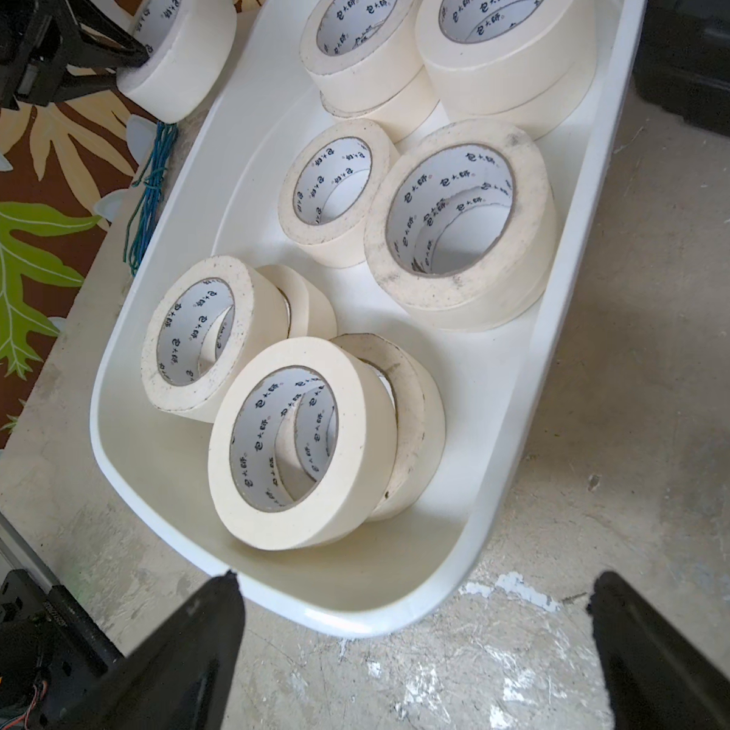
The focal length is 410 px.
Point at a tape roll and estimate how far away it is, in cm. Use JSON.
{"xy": [341, 165], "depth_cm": 38.1}
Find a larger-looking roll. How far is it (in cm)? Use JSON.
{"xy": [499, 49], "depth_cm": 25.7}
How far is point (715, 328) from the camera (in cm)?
22.8
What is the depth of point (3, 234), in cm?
53.0
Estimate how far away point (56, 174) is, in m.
0.565
